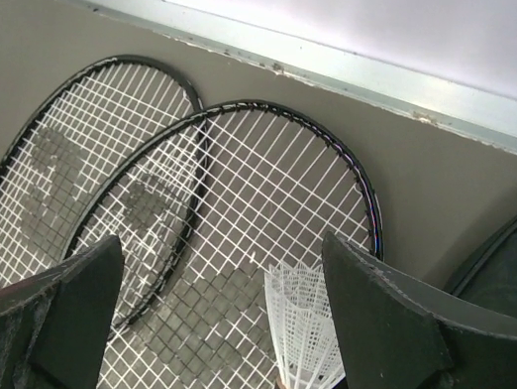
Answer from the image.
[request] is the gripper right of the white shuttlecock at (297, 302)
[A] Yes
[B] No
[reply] [B]
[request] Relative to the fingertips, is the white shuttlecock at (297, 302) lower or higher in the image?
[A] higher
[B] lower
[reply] [B]
